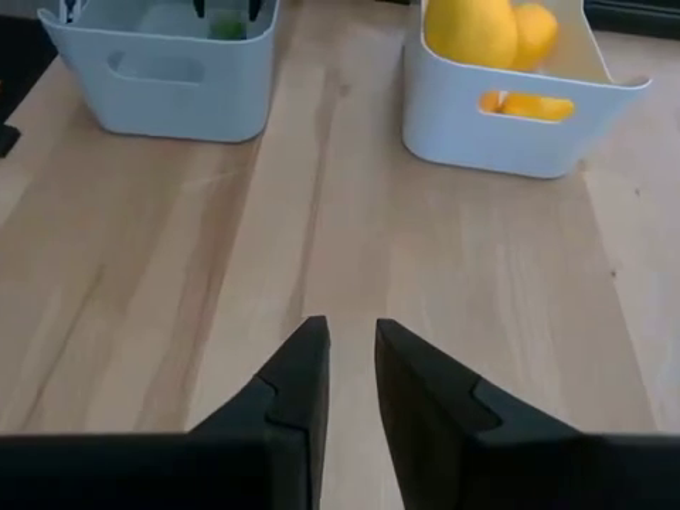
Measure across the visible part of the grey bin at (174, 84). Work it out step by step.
Actual span ≈ 12.3 cm
Opposite edges: (72, 70), (272, 70)
Span in the image = 272 - 72 = 200 px
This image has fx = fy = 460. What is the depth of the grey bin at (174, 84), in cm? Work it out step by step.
Depth = focal length · actual span / span in the image = 460 · 12.3 / 200 = 28.3 cm
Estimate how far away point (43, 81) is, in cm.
35.3
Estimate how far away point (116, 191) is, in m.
0.29
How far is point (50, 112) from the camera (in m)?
0.33
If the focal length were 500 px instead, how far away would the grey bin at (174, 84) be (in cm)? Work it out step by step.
Depth = focal length · actual span / span in the image = 500 · 12.3 / 200 = 30.8 cm
